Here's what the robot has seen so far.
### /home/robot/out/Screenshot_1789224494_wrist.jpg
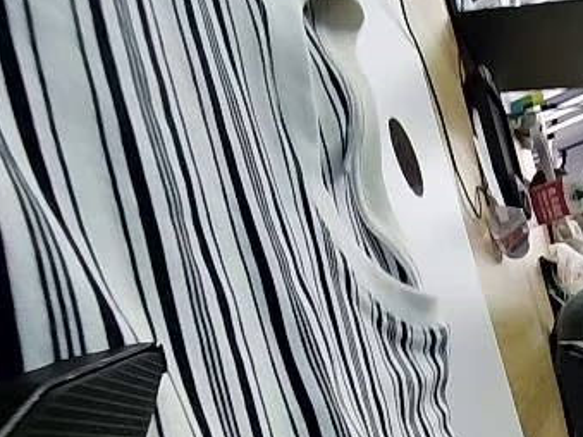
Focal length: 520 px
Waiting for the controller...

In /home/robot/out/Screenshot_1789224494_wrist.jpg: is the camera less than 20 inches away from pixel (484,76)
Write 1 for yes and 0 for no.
0

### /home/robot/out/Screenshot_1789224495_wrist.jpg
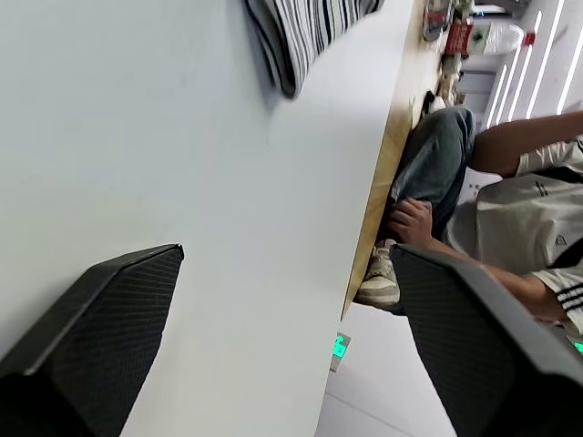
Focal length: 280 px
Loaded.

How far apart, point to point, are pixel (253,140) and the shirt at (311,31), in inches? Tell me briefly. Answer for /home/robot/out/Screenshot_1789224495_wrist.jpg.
They're about 2.5 inches apart.

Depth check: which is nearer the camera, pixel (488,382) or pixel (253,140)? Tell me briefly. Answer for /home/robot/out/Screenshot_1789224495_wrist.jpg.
Pixel (488,382) is the nearer one.

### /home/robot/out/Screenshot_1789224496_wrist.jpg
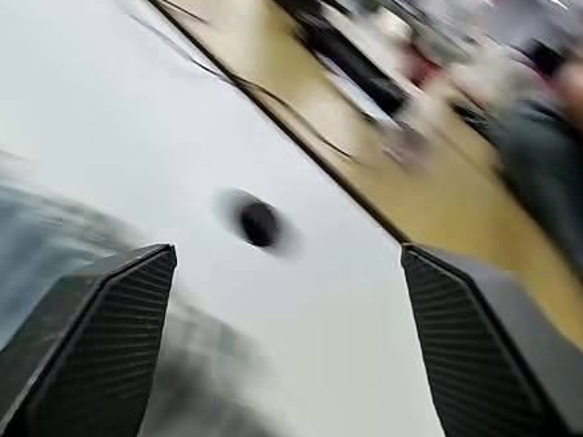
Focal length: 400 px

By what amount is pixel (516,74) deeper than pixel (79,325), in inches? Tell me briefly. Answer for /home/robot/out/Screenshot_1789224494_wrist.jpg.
Roughly 33.5 inches.

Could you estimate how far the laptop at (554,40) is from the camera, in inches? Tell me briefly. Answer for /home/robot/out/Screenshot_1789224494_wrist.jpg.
Somewhere near 32.5 inches.

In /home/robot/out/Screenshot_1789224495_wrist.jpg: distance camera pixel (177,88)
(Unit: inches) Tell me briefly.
It's about 3.7 inches away.

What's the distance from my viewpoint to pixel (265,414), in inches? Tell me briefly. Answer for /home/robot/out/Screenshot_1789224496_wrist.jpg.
About 6.8 inches from the camera.

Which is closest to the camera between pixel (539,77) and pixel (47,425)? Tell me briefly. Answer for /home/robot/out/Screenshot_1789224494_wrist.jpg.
Pixel (47,425) is closer to the camera.

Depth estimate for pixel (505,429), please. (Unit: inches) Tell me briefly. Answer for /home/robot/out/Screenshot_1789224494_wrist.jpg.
It's about 13.3 inches away.

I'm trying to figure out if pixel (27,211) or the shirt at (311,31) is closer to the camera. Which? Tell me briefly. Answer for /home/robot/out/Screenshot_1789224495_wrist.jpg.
The closer one is pixel (27,211).

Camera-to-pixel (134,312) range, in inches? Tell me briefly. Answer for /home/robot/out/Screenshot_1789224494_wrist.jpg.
I'd estimate 4.7 inches.

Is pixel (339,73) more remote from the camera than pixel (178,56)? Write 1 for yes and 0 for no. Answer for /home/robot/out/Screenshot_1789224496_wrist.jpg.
1

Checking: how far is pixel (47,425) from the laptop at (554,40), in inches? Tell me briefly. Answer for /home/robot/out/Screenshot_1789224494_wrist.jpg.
It's about 36.4 inches.

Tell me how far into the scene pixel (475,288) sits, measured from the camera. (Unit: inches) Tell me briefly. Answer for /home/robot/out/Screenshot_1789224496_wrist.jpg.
The depth is 2.7 inches.

